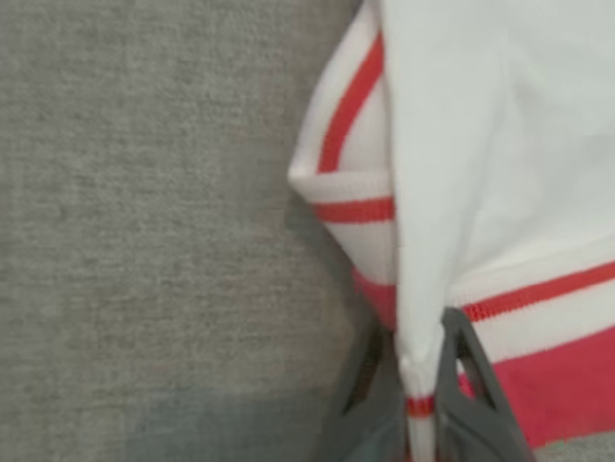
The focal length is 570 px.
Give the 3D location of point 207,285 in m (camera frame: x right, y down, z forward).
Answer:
(-0.017, 0.010, 0.109)

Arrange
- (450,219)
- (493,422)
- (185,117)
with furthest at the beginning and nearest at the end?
(185,117), (450,219), (493,422)

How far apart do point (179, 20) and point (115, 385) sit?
0.069 m

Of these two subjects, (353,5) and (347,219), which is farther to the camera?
(353,5)

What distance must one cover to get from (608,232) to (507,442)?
0.218ft

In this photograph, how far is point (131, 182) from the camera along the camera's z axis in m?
0.111

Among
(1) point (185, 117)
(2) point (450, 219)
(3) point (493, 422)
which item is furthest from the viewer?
(1) point (185, 117)

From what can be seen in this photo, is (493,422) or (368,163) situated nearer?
(493,422)

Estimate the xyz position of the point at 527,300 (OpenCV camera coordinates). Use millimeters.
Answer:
(43, 14, 107)

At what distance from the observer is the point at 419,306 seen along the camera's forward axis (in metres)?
0.090

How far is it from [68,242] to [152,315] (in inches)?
0.73

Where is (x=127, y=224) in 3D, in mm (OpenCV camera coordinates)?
(-31, -1, 109)

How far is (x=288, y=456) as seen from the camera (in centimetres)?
10.4

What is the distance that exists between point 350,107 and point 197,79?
0.032 m

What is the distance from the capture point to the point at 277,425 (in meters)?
0.105

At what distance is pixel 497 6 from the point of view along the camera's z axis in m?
0.116

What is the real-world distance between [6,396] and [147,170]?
44mm

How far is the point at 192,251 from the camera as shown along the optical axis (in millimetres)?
110

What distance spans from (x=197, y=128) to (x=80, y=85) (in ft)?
0.068

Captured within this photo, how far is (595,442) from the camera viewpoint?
0.369 feet

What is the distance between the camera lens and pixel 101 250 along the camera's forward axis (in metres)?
0.108

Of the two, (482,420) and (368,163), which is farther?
(368,163)

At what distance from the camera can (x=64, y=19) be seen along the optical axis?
117 millimetres
